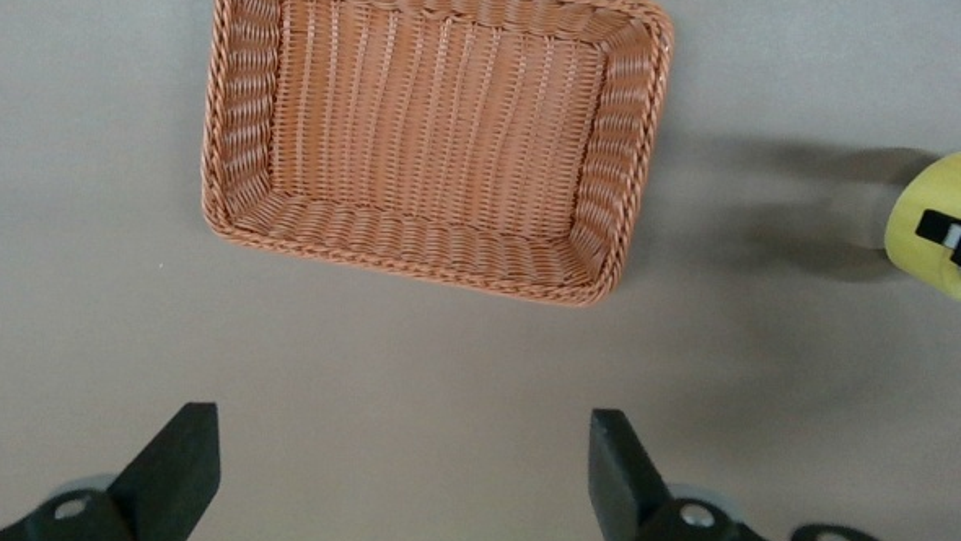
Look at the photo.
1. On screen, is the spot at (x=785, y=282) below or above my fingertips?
The spot at (x=785, y=282) appears above the fingertips in the shot.
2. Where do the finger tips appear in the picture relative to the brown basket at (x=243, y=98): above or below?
In the picture, the finger tips are below the brown basket at (x=243, y=98).
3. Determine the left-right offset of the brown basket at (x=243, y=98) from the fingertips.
Best guess: 155 millimetres to the left.
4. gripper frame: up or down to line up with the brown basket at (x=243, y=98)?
Move the gripper up.
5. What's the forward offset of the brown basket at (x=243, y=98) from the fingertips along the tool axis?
About 362 millimetres.
